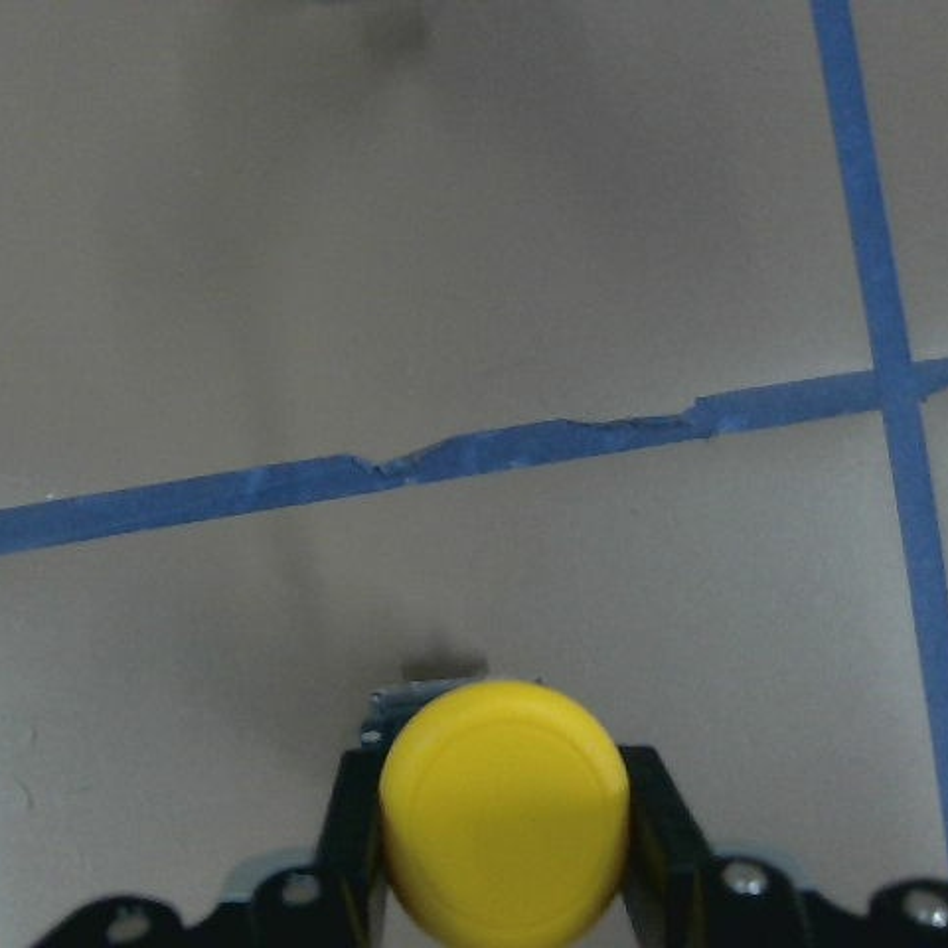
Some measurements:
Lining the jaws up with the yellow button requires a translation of 0 cm to the right and 1 cm up.
